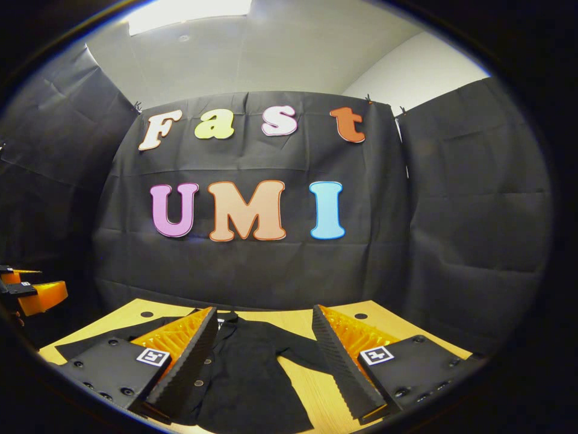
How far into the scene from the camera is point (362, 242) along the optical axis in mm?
911

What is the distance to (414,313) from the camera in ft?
2.740

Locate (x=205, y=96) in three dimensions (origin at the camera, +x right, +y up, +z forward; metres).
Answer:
(-0.483, 0.890, 0.964)

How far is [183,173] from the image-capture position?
2.917 feet

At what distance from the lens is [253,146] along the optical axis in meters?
0.942

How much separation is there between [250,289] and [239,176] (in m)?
0.604

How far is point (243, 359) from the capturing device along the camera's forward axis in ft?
1.240

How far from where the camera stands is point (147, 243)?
81.8 cm

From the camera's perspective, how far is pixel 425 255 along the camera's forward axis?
86.3 centimetres

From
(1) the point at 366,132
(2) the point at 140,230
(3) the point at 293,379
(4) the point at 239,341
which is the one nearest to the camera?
(3) the point at 293,379

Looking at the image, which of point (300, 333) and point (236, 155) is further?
point (236, 155)

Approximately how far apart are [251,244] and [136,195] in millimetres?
714

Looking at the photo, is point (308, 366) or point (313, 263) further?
point (313, 263)

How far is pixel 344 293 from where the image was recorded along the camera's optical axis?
0.871m

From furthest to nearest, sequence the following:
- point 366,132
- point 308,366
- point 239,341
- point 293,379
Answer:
point 366,132 > point 239,341 > point 308,366 > point 293,379

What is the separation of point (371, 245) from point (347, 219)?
18.9 centimetres

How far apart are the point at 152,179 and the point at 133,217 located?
25.8cm

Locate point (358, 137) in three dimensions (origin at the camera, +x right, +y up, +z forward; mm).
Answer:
(406, 515, 1007)

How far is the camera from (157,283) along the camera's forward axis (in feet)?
2.606

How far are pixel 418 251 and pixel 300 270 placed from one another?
670 mm

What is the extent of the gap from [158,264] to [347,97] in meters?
1.598

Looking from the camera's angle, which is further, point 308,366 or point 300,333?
point 300,333

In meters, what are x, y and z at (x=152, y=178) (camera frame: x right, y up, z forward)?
(-0.719, 0.261, 0.865)
